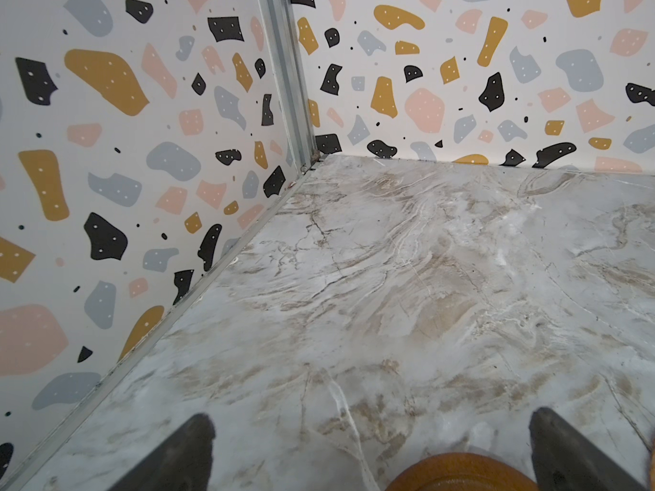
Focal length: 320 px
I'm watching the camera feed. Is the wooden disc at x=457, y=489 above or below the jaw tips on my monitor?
below

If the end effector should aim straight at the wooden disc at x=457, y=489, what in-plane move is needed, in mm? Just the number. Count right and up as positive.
44, -88

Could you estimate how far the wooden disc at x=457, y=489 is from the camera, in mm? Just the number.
162

